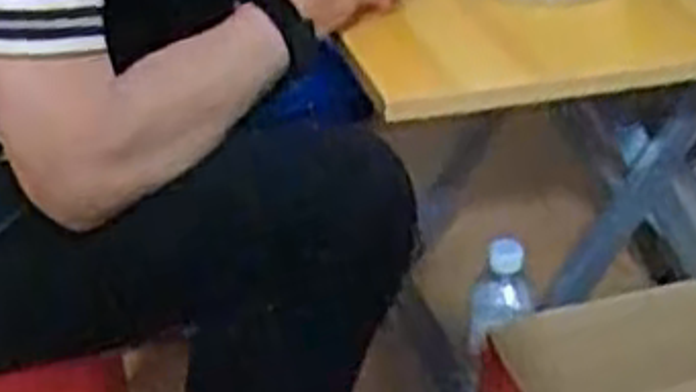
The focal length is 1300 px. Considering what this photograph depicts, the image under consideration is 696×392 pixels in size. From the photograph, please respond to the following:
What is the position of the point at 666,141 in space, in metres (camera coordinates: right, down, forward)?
(0.282, -0.048, 1.150)

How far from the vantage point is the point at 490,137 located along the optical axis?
1.477 metres

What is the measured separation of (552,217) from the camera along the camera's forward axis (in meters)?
1.595

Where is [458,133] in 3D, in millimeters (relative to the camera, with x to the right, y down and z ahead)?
(123, -70, 1453)

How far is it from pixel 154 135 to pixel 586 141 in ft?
2.673

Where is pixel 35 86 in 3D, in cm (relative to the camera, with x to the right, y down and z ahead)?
(-18.8, -6.6, 78.3)

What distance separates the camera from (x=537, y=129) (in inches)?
58.48

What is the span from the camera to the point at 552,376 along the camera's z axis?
1015 mm

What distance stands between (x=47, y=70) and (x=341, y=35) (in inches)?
10.00

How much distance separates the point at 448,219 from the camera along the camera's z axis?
1.573 m

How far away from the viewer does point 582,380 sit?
40.57 inches

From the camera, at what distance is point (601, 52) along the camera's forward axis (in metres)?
1.059

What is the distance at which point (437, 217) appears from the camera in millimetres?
1565

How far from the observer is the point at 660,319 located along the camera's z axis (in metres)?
1.032
